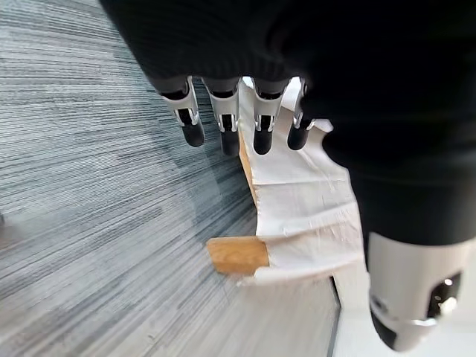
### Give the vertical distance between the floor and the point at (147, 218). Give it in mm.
It's 0 mm up.

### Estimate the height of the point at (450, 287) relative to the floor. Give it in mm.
Its height is 599 mm.

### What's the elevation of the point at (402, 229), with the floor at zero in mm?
Its height is 586 mm.

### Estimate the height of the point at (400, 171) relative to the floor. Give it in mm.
Its height is 588 mm.

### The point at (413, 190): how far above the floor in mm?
Its height is 590 mm.

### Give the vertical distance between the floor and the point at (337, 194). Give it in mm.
Its height is 453 mm.

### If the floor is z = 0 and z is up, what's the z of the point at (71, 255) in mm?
It's 0 mm up.

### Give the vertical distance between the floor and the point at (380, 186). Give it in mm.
Its height is 582 mm.

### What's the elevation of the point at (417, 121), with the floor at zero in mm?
Its height is 592 mm.

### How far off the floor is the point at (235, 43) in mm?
Its height is 554 mm.

